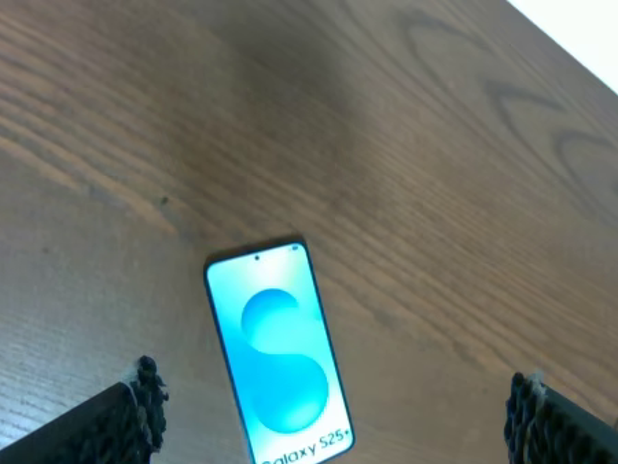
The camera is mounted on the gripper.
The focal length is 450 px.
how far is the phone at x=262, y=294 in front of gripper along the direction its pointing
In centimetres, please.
Roughly 18.9 cm.
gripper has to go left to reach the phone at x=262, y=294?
yes
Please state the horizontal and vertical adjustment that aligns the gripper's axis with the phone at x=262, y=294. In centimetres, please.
Left by 5.1 cm / down by 9.1 cm.
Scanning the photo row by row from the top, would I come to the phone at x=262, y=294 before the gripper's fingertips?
Yes.
